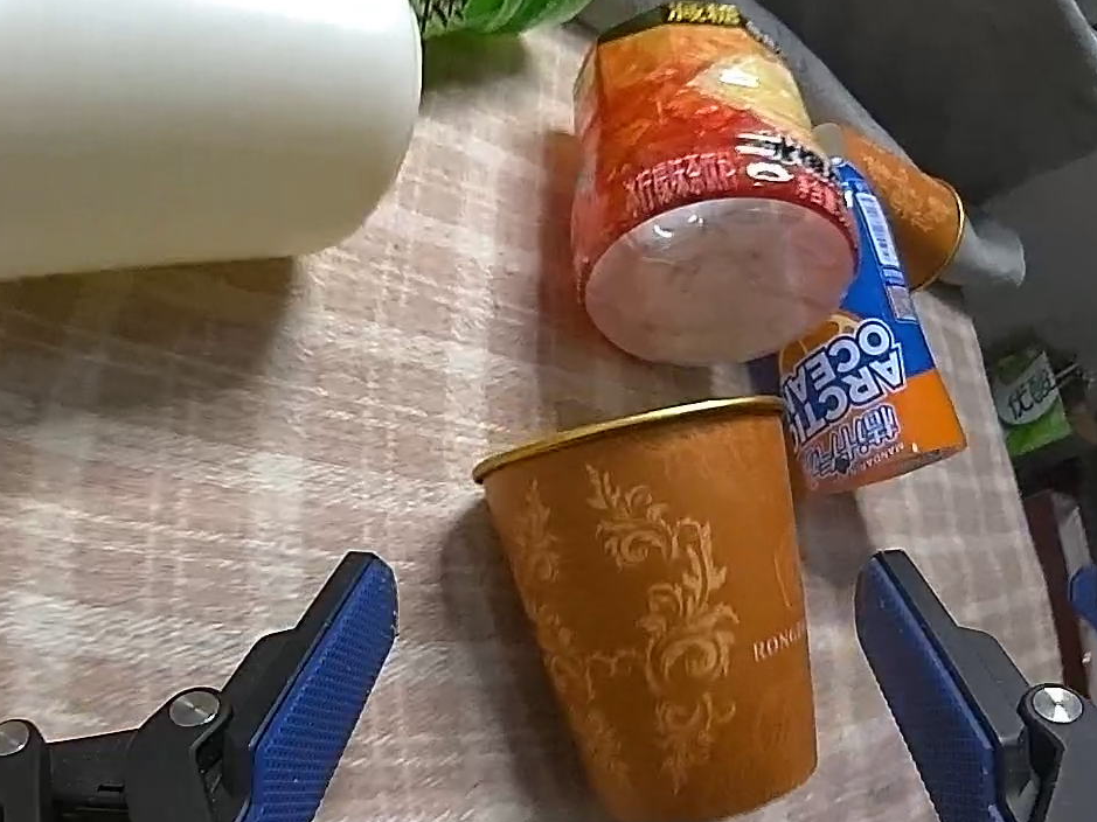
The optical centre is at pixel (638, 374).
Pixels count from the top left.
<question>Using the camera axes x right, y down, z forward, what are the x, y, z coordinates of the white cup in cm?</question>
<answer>-7.3, -4.1, 9.1</answer>
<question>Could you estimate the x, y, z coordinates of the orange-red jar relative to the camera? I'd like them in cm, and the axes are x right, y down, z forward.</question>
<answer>1.8, -4.1, 17.3</answer>
